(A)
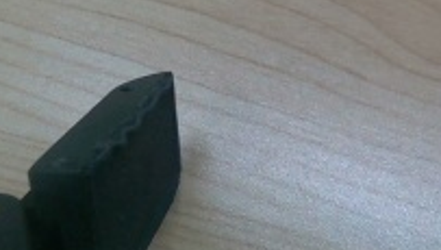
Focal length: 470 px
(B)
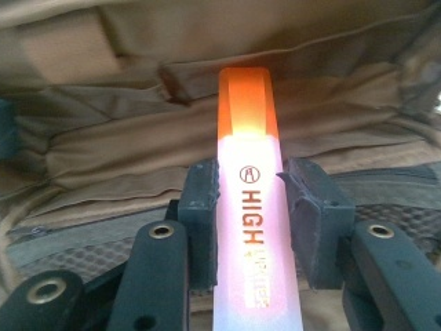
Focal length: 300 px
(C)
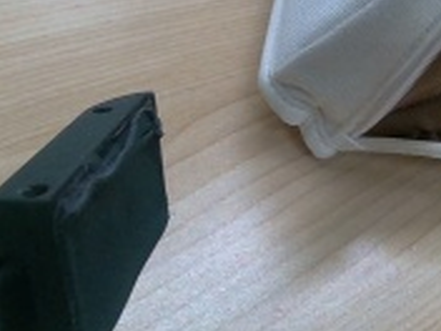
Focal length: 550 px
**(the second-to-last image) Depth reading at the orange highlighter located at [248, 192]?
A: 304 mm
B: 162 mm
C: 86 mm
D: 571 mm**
C: 86 mm

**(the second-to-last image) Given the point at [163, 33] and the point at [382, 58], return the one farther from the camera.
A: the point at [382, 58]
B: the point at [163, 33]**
A: the point at [382, 58]

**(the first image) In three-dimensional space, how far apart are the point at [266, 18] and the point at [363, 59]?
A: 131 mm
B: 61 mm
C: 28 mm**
C: 28 mm

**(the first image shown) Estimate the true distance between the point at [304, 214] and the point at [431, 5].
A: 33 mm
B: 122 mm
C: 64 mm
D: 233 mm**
C: 64 mm

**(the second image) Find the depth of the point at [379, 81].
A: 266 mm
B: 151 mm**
B: 151 mm

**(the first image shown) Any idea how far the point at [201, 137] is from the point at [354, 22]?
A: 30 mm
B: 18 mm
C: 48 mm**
C: 48 mm

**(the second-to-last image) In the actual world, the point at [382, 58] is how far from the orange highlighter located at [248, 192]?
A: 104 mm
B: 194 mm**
A: 104 mm

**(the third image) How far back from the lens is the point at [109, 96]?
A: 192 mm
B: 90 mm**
A: 192 mm

